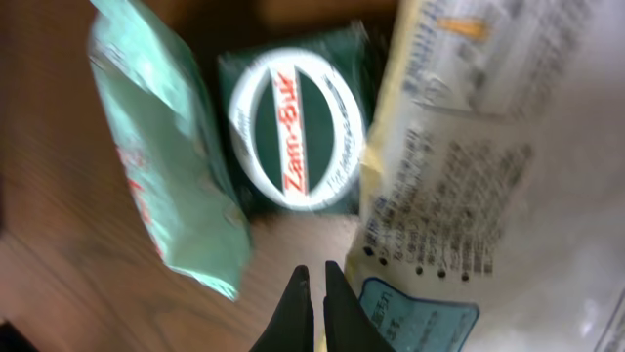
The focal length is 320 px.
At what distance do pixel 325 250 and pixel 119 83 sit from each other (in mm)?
106

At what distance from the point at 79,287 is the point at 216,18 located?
25.8 cm

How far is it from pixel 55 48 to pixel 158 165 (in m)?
0.177

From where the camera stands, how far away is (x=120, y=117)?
110mm

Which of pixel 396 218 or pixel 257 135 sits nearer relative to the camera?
pixel 396 218

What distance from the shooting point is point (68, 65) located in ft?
0.687

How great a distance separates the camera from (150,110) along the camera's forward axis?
0.367ft

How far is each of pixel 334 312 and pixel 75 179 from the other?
249 mm

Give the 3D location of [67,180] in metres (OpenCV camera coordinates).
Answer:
(-0.185, 0.004, 0.241)

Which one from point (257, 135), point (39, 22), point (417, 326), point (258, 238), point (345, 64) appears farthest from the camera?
point (39, 22)

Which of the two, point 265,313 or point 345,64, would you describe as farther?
point 265,313

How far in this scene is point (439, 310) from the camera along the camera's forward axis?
0.079 meters

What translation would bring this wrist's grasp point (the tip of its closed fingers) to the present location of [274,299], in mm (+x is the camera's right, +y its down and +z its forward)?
(-18, 32, 74)

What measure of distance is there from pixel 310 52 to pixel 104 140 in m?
0.172

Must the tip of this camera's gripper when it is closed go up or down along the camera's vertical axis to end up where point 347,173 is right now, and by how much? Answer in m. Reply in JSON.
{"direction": "up", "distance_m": 0.035}

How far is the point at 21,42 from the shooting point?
9.02 inches

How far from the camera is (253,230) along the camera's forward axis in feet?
0.543

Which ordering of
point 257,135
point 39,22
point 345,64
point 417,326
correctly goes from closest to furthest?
1. point 417,326
2. point 345,64
3. point 257,135
4. point 39,22

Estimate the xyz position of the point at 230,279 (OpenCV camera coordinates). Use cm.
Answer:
(-2.7, 3.6, 10.9)

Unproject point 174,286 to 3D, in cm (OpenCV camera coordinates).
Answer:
(-8.9, 7.4, 20.7)

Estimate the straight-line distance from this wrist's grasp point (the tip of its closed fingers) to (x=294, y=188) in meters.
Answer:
0.040

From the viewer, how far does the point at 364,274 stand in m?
0.084

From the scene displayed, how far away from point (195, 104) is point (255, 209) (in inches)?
1.93

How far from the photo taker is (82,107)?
0.696 ft

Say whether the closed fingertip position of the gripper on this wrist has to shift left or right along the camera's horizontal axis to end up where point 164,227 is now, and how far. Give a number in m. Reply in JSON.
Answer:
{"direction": "left", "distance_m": 0.050}

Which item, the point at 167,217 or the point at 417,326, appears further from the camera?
the point at 167,217

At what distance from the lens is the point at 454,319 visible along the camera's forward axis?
8.0 cm
